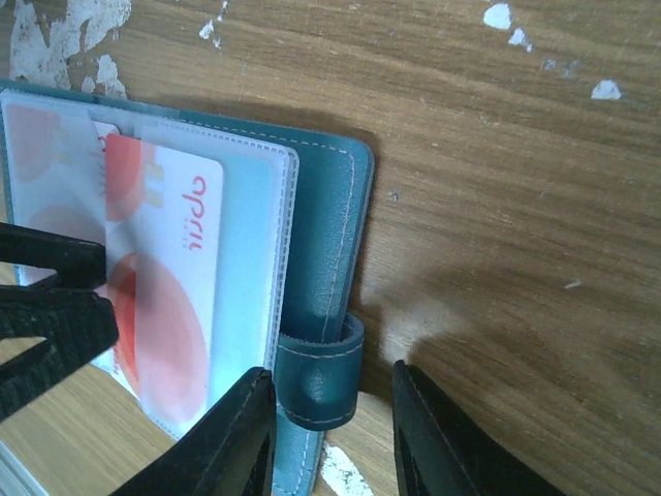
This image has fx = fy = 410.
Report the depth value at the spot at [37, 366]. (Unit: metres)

Around 0.099 m.

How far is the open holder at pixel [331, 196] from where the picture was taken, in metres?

Around 0.090 m.

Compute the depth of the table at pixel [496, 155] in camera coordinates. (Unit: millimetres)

Around 78 mm.

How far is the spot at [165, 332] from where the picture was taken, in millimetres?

Around 116 mm.

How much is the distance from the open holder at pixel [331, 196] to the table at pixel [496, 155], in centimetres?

Around 3.5 cm.

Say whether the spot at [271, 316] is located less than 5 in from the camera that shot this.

Yep.

